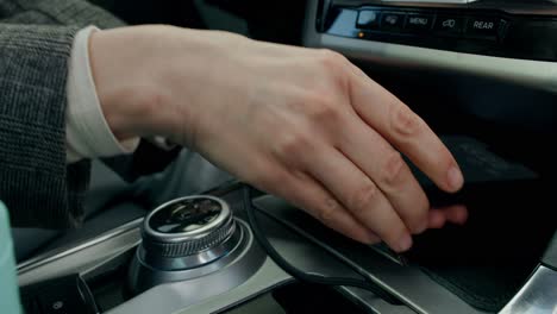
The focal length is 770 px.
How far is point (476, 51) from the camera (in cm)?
40.0
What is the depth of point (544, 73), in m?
0.372
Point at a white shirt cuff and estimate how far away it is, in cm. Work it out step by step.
Pixel: (88, 110)
Endpoints: (77, 32), (95, 157)
Size in pixels = sqrt((95 - 77)^2 + (157 - 32)^2) = 126 px
Real size ≈ 7.0 cm
Distance from the camera = focal length * real size / size in pixels = 770 * 7.0 / 126 = 42.8 cm
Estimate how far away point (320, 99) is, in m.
0.403
